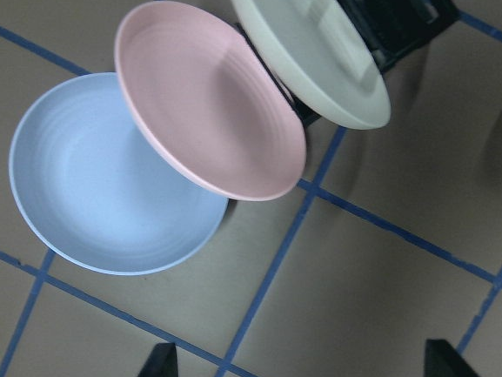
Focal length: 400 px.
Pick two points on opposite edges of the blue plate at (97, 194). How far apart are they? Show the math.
Physical size ~ 19.6 cm
Edges: (32, 105), (174, 264)
Size in the image = sqrt((174 - 32)**2 + (264 - 105)**2) = 213 px
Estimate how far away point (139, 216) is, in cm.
43.1
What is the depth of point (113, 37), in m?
0.45
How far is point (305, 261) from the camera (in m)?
0.47
